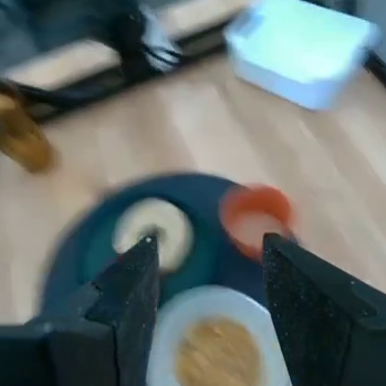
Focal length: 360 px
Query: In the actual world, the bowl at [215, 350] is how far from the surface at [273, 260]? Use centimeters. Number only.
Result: 37.1
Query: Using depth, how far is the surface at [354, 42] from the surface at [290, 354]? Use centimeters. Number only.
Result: 58.3
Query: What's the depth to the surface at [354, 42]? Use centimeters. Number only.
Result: 55.7
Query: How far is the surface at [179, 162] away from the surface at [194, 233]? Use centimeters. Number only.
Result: 13.6
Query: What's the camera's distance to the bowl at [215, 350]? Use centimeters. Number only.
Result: 42.6
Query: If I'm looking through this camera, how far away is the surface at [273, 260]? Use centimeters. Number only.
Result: 9.5
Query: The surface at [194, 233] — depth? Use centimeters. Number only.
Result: 51.9
